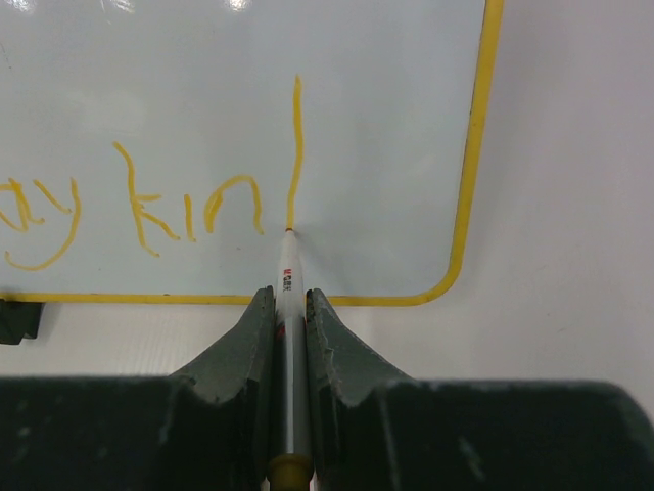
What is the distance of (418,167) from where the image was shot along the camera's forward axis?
19.6 centimetres

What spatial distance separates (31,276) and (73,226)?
0.168ft

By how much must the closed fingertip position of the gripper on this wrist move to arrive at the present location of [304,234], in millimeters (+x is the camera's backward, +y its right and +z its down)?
(-68, 1, -23)

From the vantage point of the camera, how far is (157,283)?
0.783 feet

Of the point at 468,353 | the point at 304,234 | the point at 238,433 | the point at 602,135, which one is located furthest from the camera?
the point at 602,135

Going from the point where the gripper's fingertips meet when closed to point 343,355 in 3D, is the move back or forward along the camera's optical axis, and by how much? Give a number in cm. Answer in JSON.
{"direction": "back", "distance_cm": 6.0}

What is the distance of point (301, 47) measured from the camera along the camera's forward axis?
0.557 feet

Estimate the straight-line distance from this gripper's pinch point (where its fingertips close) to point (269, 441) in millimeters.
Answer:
65

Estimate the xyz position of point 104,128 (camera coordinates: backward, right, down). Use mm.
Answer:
(-190, -99, -52)

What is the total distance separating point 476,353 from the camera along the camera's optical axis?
25.9cm

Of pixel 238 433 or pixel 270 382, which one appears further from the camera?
pixel 270 382

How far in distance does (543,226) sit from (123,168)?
0.809ft

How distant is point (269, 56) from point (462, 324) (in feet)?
0.60

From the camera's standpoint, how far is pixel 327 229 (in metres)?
0.21

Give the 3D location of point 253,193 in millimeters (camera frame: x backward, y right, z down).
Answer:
(-206, -35, -24)

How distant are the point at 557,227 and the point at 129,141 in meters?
0.25

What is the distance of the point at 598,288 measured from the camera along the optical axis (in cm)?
27.2

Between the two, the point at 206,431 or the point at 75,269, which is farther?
the point at 75,269

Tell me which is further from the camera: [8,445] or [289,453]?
[289,453]

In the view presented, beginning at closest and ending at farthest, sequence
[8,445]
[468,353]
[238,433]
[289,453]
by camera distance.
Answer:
[8,445] < [238,433] < [289,453] < [468,353]

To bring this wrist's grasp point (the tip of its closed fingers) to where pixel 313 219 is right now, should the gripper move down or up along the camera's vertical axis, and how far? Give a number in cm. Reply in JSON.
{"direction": "up", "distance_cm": 3.0}

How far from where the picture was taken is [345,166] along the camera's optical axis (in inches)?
7.74

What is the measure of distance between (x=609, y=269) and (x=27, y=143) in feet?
1.07

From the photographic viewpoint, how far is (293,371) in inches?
4.01

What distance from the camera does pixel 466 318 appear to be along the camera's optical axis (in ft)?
0.87

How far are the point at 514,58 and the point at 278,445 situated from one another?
0.34 meters

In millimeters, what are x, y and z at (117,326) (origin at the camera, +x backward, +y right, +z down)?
(-263, -130, 50)
